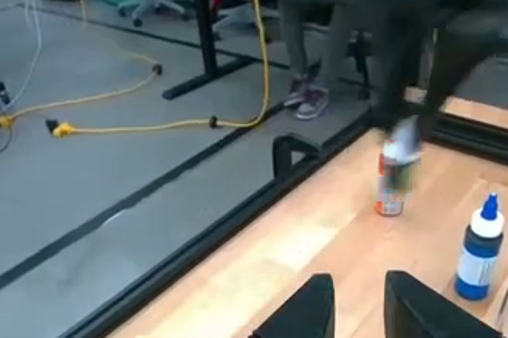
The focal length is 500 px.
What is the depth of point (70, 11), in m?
4.452
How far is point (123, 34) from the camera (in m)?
3.964
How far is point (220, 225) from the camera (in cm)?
60.4
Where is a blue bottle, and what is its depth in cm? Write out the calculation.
Pixel: (485, 231)
Edges: (463, 242), (499, 251)
Apparent size = sqrt((499 - 463)**2 + (251 - 242)**2) = 37 px
Real size ~ 3.5 cm
Depth = focal length * real size / apparent size = 500 * 3.5 / 37 = 47.3 cm
